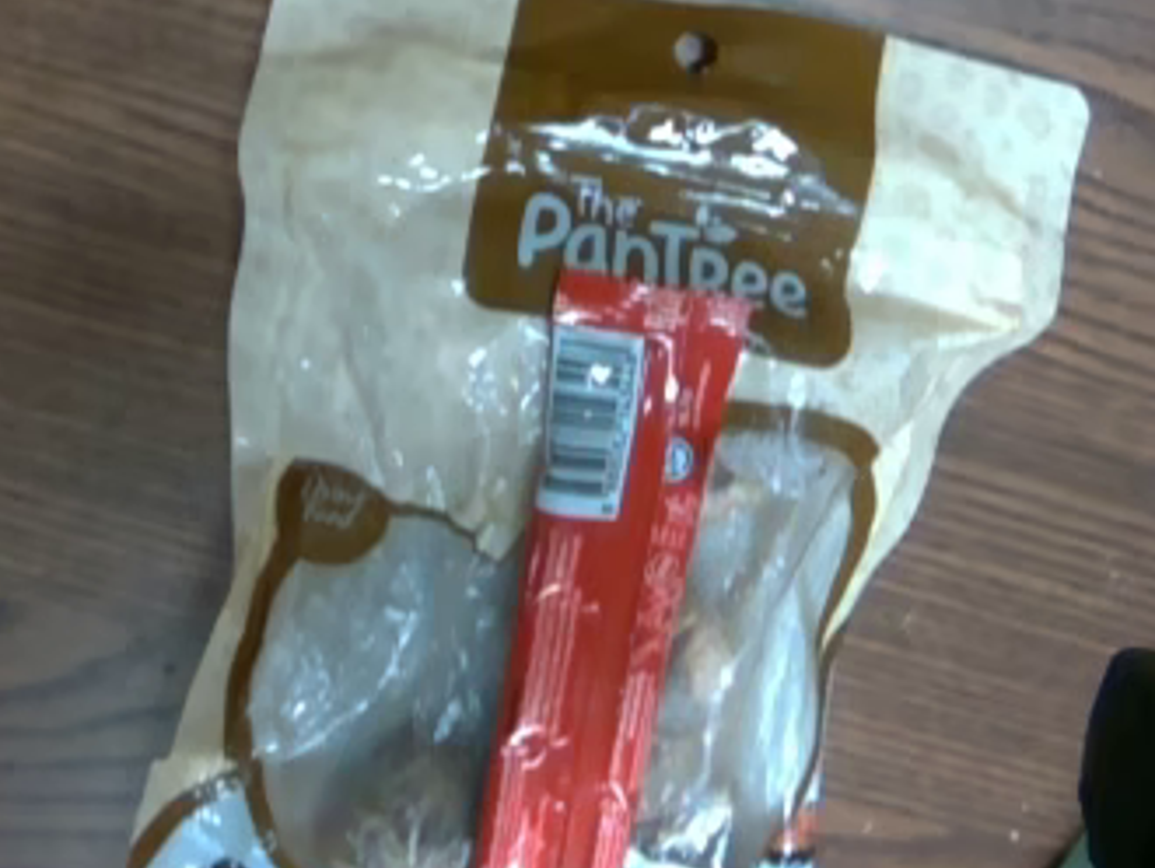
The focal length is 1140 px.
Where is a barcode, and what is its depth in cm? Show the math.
Pixel: (596, 358)
Edges: (581, 514), (600, 330)
Size in the image = √((600 − 581)² + (514 − 330)²) = 185 px
Physical size ≈ 3.2 cm
Depth = focal length × physical size / size in the image = 1140 × 3.2 / 185 = 19.7 cm
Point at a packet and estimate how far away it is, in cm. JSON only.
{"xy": [519, 124], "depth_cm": 20.2}
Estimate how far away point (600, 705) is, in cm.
20.5
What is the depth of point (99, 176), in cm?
22.2
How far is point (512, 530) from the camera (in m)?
0.208
